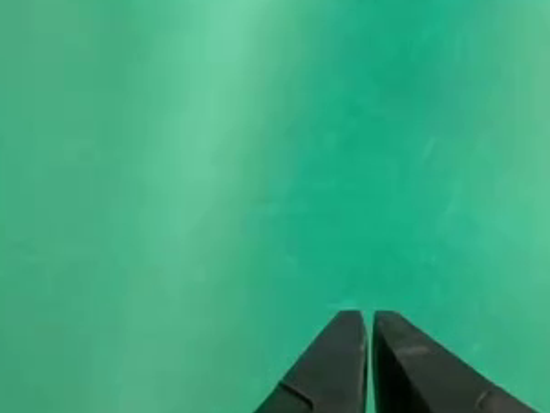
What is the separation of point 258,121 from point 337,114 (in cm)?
3.6

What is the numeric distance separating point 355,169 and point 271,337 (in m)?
0.084

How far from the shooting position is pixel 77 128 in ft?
0.780

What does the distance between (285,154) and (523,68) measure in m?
0.148

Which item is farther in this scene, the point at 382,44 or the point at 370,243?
the point at 382,44

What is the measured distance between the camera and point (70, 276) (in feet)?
0.676

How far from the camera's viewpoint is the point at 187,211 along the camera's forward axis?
22.7 centimetres

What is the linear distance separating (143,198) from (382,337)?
0.497ft

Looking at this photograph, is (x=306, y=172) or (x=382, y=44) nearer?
(x=306, y=172)

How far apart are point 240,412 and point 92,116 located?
0.128 m

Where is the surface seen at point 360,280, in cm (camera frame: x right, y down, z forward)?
(3.3, 2.8, 22.4)

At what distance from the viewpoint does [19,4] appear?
0.872 feet

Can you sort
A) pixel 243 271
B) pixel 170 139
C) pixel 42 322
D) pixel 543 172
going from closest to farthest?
1. pixel 42 322
2. pixel 243 271
3. pixel 170 139
4. pixel 543 172

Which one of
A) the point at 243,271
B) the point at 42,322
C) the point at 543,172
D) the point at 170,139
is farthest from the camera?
the point at 543,172

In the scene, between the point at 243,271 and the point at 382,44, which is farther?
the point at 382,44

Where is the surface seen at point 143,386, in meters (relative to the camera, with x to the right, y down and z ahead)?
(-0.042, 0.058, 0.192)

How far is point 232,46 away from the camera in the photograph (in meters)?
0.276

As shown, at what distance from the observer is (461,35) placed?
12.28 inches

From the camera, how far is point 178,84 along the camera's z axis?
0.259 metres

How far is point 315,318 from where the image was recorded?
213 millimetres

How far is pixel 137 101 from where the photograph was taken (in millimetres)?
250

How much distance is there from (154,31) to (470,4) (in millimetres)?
173

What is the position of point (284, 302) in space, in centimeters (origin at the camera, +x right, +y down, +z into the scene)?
(0.4, 3.5, 21.4)
